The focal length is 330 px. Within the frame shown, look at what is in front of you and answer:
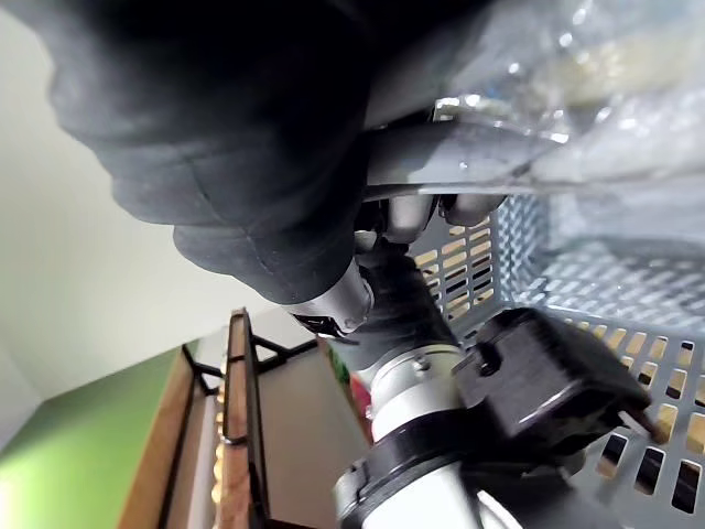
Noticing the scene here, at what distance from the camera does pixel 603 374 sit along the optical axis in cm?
10.9

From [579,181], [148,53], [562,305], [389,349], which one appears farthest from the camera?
[562,305]

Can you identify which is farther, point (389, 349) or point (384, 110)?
point (389, 349)

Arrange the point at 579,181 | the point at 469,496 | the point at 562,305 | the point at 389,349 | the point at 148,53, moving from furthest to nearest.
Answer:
the point at 562,305, the point at 389,349, the point at 469,496, the point at 579,181, the point at 148,53

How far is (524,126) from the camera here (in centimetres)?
6.0

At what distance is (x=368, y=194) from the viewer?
0.09 meters

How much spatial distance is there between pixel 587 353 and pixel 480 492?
60 millimetres

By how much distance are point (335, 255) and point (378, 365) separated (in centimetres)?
11.4

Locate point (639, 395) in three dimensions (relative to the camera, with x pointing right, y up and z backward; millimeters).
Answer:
(106, -42, -118)

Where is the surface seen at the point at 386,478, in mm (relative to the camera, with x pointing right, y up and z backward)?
(15, -73, -120)

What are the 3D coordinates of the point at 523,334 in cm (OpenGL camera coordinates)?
(7.0, -2.2, -12.9)

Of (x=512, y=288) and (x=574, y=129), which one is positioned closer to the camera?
(x=574, y=129)

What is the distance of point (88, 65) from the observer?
4.2 centimetres

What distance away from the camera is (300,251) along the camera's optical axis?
3.01 inches

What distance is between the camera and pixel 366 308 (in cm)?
12.1

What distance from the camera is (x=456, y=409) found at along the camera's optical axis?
5.22 inches

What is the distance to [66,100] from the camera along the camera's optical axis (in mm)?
49

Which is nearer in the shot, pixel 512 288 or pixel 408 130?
pixel 408 130

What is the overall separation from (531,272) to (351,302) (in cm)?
33.9

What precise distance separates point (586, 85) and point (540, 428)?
105 mm

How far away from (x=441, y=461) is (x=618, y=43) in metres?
0.12

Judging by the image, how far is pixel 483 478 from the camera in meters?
0.12
